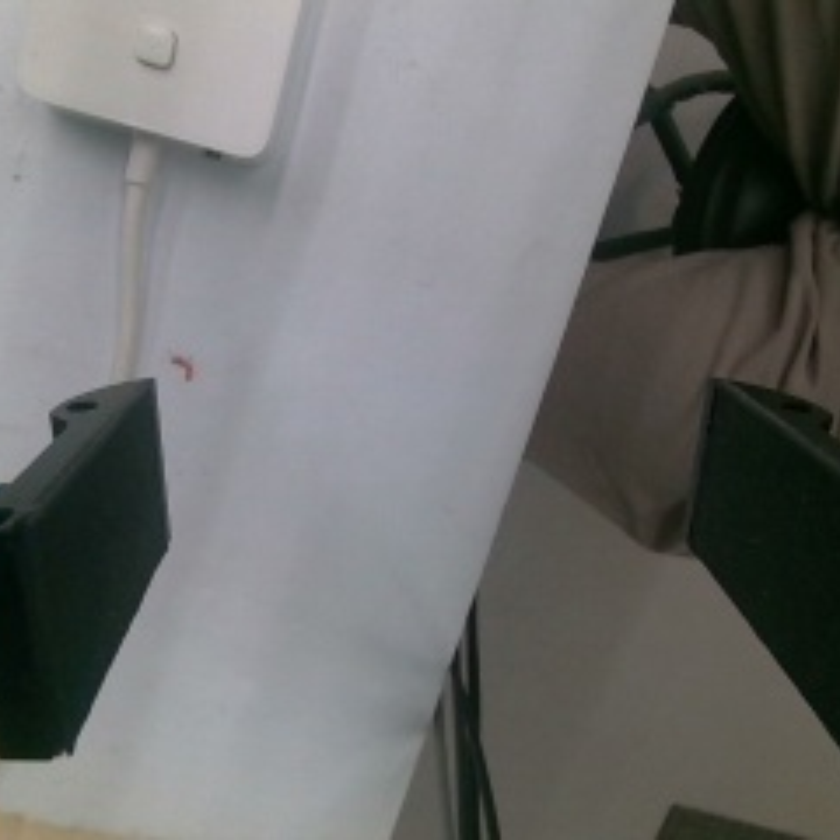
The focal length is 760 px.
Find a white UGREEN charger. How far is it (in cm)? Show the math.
Location: (162, 64)
Endpoints: (22, 78), (281, 78)
Span in the image = 281 - 22 = 259 px
Actual span: about 8.5 cm
Depth = focal length * actual span / span in the image = 760 * 8.5 / 259 = 24.9 cm
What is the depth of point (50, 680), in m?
0.077
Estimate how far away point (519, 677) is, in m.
1.146
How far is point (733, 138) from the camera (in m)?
0.546
